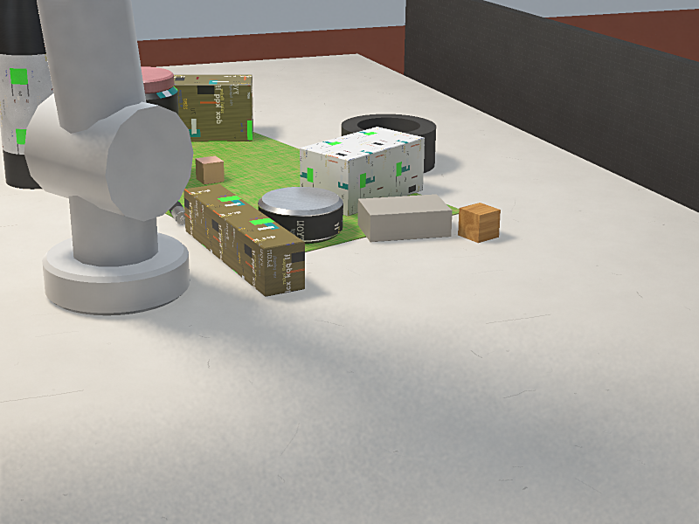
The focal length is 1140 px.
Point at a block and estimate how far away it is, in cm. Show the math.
Pixel: (404, 217)
Edges: (357, 220), (450, 215)
Size in the image = sqrt((450 - 357)^2 + (220 - 215)^2) = 93 px
Actual size ≈ 9.4 cm
Distance = focal length * actual size / size in the image = 1140 * 9.4 / 93 = 115.2 cm
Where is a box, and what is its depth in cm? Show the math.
Pixel: (245, 239)
Edges: (226, 264), (261, 213)
Size in the image = sqrt((261 - 226)^2 + (264 - 213)^2) = 62 px
Actual size ≈ 5.7 cm
Distance = focal length * actual size / size in the image = 1140 * 5.7 / 62 = 104.8 cm
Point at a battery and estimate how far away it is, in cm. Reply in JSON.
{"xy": [178, 213], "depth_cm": 116.2}
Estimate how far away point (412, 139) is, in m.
1.255
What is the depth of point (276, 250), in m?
0.981
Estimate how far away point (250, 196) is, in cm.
125.8
